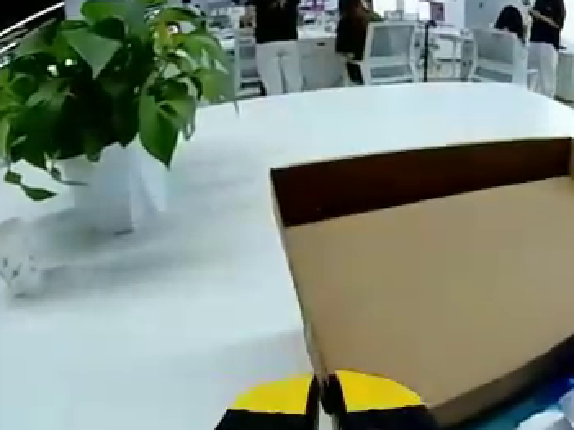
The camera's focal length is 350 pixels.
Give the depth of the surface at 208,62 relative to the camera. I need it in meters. Approximately 0.426 m.
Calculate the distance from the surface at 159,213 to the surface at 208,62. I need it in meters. approx 0.215 m
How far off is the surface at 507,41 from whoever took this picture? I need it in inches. Around 81.4 in.
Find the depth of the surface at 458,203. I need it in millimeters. It's roughly 242 mm from the lens.
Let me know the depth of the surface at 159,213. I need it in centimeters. Maybe 46.3 cm.
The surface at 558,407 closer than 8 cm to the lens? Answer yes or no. No
